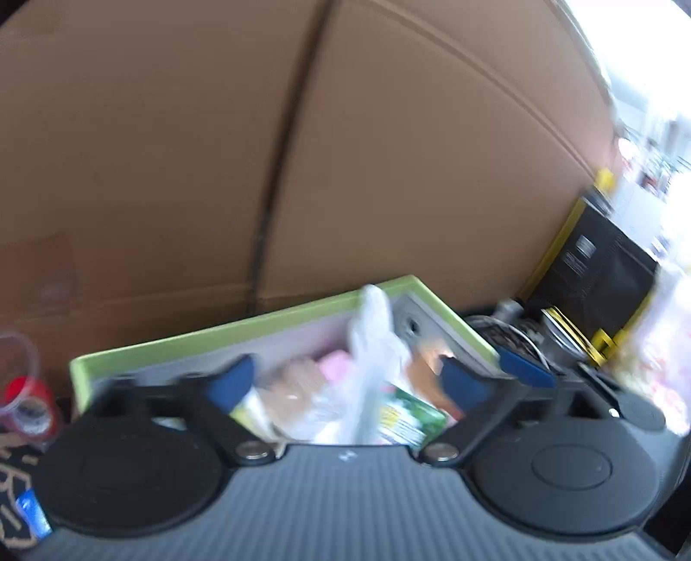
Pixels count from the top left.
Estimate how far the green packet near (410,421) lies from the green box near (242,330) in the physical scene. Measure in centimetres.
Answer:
12
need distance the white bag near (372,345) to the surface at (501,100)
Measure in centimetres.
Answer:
24
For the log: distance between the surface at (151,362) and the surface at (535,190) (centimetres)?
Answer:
42
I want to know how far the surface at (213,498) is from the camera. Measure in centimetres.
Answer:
4
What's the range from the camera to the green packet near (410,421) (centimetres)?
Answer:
18
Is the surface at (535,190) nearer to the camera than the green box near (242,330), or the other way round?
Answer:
green box near (242,330)
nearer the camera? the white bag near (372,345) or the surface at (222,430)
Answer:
surface at (222,430)
